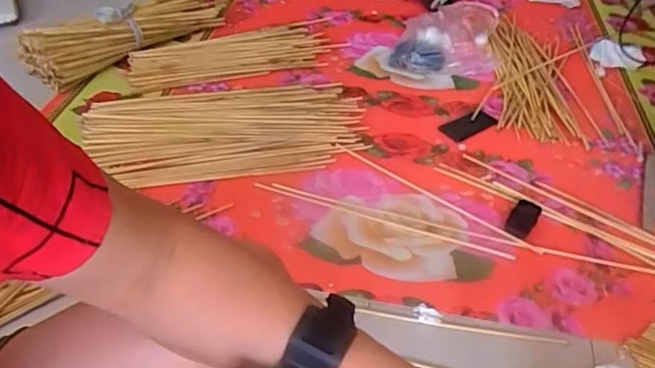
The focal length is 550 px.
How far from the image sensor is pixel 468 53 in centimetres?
158.6

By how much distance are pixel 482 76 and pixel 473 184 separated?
45.8 centimetres

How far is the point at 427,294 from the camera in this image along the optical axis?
1005 mm

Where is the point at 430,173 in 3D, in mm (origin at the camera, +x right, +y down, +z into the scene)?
(240, -24, 1278)

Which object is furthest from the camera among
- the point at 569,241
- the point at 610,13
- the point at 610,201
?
the point at 610,13

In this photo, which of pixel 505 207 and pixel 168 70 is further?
pixel 168 70

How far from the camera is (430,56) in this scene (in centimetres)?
157.2

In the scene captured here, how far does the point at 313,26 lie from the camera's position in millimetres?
1715

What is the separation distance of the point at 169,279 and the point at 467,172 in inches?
40.61

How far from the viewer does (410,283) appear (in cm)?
102.5

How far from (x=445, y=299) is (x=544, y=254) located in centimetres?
25.0

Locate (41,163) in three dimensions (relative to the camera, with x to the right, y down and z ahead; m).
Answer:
(-0.137, -0.010, 0.262)

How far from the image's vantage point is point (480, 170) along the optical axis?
1297 mm

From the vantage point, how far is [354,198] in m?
1.200

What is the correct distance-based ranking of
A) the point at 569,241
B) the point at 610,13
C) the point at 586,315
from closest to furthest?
the point at 586,315 → the point at 569,241 → the point at 610,13

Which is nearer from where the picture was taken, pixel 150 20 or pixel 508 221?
pixel 508 221

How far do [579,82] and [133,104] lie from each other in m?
1.266

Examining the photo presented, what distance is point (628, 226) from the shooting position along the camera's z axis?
1188 millimetres

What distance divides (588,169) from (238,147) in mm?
851

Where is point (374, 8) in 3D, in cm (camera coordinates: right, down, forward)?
(16.2, -60.6, 189.1)

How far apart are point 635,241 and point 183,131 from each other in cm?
101.7

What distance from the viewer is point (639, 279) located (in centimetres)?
107.7

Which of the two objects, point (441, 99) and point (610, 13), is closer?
point (441, 99)
